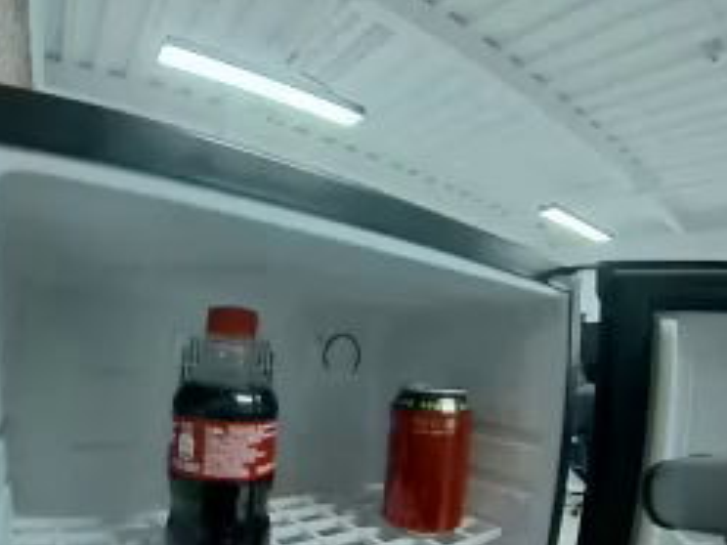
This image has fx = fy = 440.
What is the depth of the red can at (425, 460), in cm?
34.3
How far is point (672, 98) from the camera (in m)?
2.022
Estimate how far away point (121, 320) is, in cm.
32.9
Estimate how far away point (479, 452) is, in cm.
36.2
